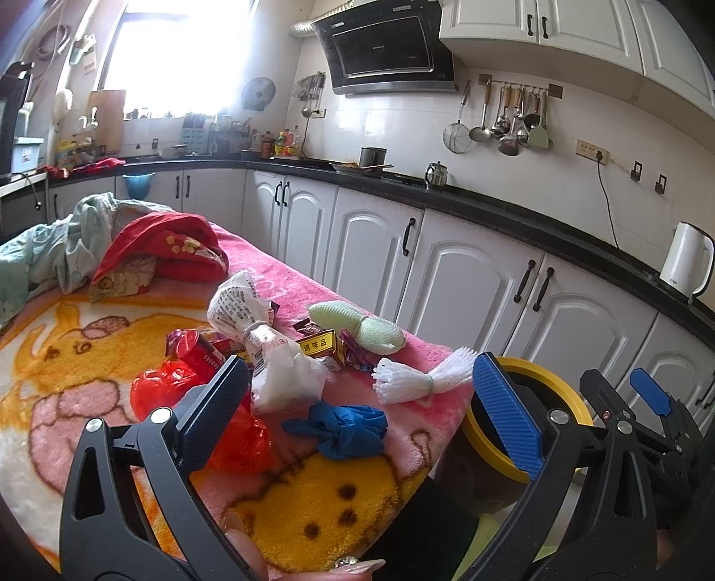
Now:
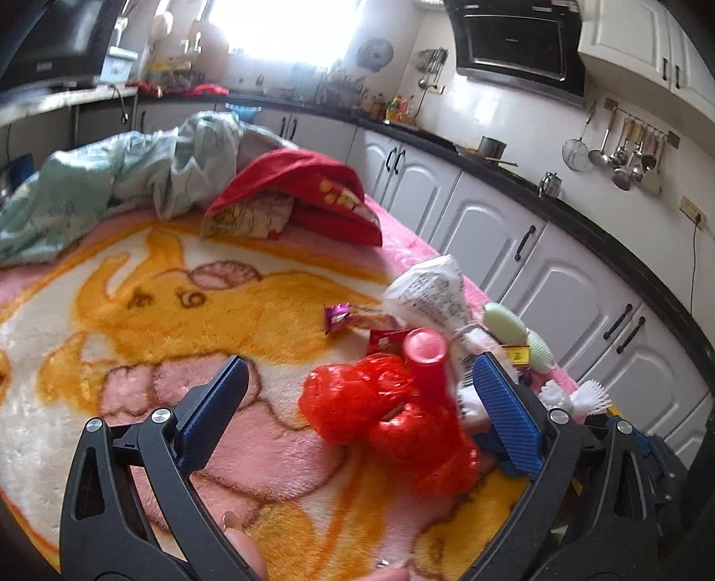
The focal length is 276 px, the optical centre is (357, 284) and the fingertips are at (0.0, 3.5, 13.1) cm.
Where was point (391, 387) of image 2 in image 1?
[179, 380]
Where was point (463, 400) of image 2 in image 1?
[252, 388]
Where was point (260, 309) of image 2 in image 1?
[125, 347]
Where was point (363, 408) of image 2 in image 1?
[162, 397]
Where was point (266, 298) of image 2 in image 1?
[129, 339]
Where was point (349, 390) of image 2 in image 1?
[150, 385]
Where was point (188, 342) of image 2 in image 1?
[79, 376]
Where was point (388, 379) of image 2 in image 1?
[177, 375]
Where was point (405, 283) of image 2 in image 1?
[214, 302]
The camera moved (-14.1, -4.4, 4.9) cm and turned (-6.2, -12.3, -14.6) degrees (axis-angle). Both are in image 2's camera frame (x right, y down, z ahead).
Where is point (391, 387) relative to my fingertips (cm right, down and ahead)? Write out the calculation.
Same point in image 1: (179, 380)
Lens distortion: too large to triangulate
Estimated depth ≈ 17.0 cm
Right of the camera ≈ 2.2 cm
Down from the camera ≈ 6.7 cm
Offset = (right, down, depth) − fingertips = (2.2, 6.7, 17.0) − (0.0, 3.5, 13.1) = (2.2, 3.2, 3.9) cm
Between the fingers? no
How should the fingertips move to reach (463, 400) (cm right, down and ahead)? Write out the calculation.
Same point in image 1: (252, 388)
Lens distortion: too large to triangulate
Estimated depth ≈ 19.0 cm
Right of the camera ≈ 8.2 cm
Down from the camera ≈ 9.0 cm
Offset = (right, down, depth) − fingertips = (8.2, 9.0, 19.0) − (0.0, 3.5, 13.1) = (8.2, 5.5, 5.9) cm
Between the fingers? no
